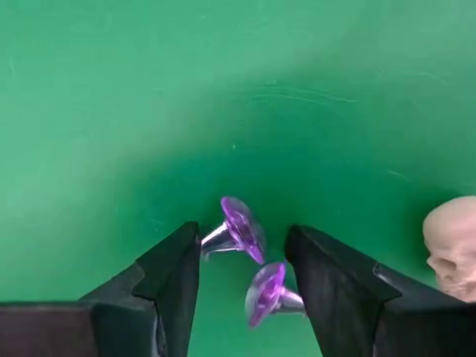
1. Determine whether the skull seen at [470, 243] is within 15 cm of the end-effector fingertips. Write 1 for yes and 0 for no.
1
